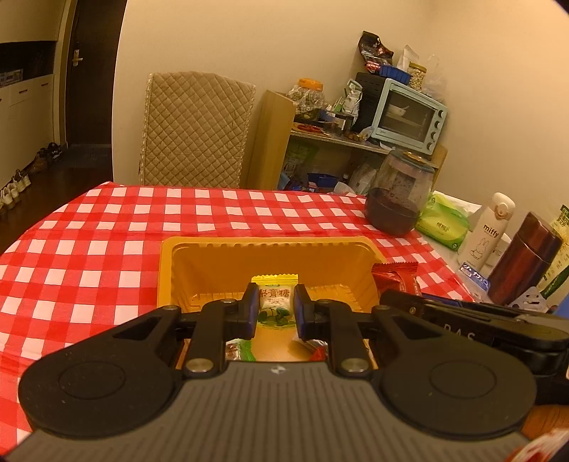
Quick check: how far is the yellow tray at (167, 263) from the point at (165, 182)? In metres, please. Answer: 0.872 metres
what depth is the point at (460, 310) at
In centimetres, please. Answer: 10.8 centimetres
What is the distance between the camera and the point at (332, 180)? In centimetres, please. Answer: 128.9 centimetres
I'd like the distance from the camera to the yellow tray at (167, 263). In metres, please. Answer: 0.243 metres
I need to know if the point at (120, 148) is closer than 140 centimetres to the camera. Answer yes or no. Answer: Yes
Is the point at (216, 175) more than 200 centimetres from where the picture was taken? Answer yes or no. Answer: No
